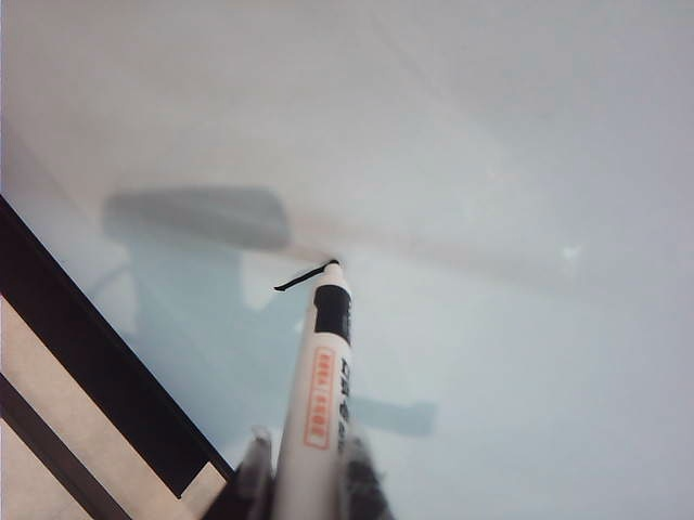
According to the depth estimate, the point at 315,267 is 200 millimeters from the camera.
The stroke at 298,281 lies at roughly 209 millimeters from the camera.
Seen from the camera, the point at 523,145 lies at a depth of 137 millimeters.
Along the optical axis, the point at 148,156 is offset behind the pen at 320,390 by 104 millimeters.
